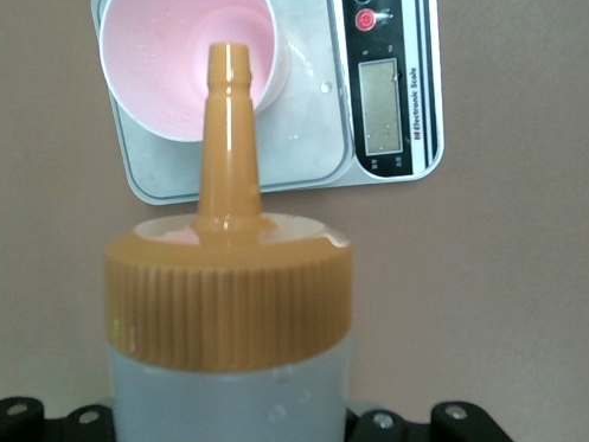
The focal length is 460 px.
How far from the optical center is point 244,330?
7.4 centimetres

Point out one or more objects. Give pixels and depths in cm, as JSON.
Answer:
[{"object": "cup", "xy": [174, 34], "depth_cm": 22.7}, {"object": "whitish bottle", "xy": [229, 408], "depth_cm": 7.5}]

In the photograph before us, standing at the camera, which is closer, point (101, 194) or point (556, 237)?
point (556, 237)

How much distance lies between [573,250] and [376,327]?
0.13m

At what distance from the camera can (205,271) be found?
7.3cm

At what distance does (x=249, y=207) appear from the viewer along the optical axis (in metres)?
0.10

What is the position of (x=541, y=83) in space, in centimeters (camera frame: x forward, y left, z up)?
(27.1, -14.5, 8.1)

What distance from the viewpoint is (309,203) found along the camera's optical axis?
12.35 inches

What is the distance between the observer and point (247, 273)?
7.4cm

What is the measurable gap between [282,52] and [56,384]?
34.7cm

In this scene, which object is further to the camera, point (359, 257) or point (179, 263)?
point (359, 257)

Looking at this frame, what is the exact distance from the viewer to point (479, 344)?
317 millimetres

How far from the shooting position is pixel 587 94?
26.8cm

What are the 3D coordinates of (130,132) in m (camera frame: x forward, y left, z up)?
(0.283, 0.103, 0.056)

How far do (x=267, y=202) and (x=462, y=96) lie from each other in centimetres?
14.2

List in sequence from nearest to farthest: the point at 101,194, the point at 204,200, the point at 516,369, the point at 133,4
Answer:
1. the point at 204,200
2. the point at 133,4
3. the point at 516,369
4. the point at 101,194

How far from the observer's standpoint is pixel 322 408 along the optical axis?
10.1cm
